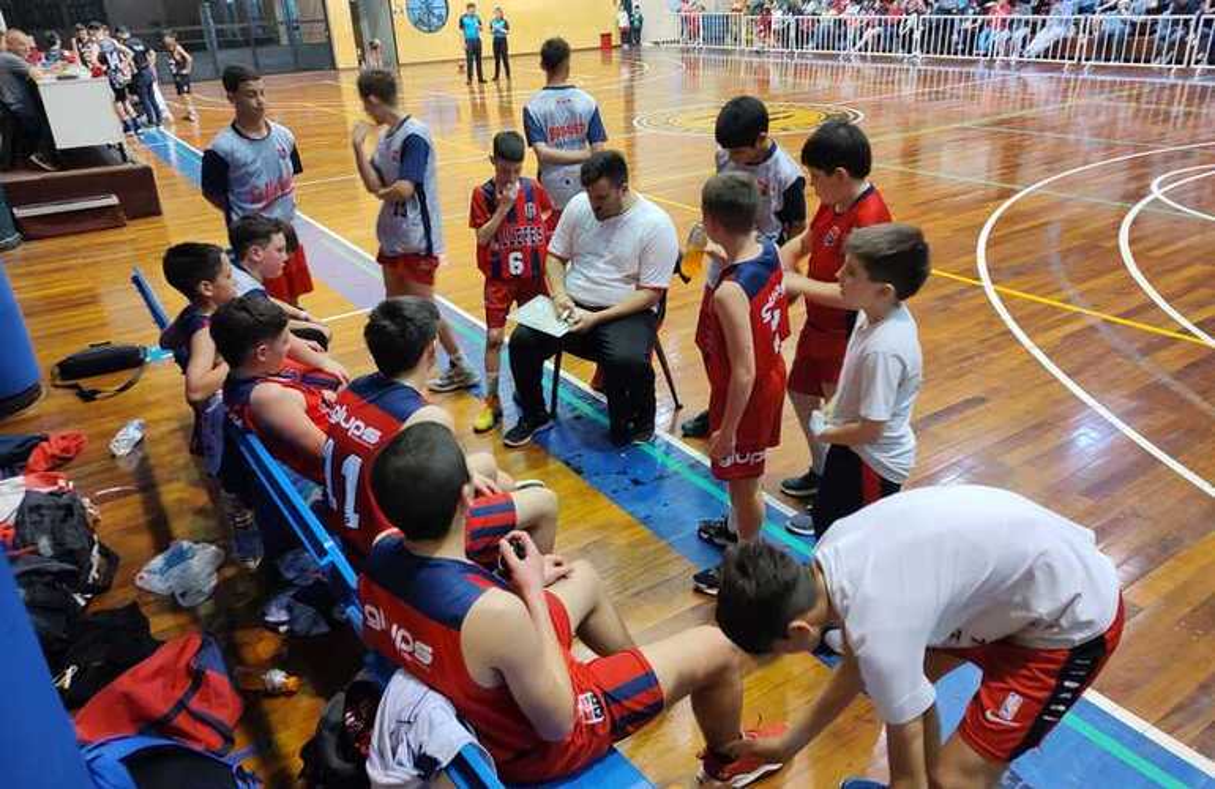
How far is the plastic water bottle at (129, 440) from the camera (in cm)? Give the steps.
Opposite edges: (111, 454), (144, 422)
True span ≈ 25.4 cm
Apparent span = √((144 − 111)² + (454 − 422)²) = 46 px
Focal length ≈ 840 px
Distance from the camera = focal length × true span ÷ apparent span = 840 × 25.4 ÷ 46 = 463.8 cm
